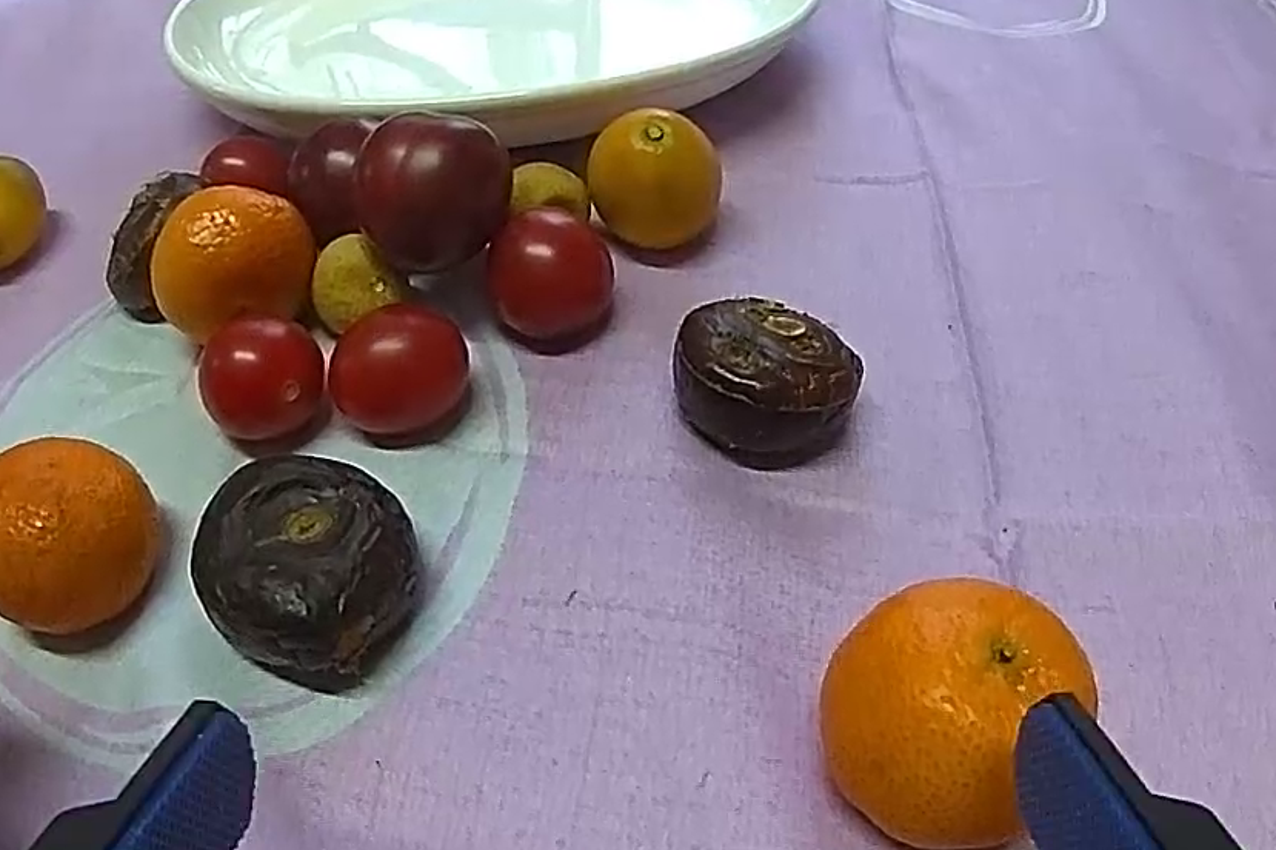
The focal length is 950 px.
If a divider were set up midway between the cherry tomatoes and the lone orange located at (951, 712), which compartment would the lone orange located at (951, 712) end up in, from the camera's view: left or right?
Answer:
right
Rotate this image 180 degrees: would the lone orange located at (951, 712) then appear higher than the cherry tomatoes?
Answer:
yes
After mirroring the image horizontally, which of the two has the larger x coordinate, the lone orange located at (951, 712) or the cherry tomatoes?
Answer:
the cherry tomatoes
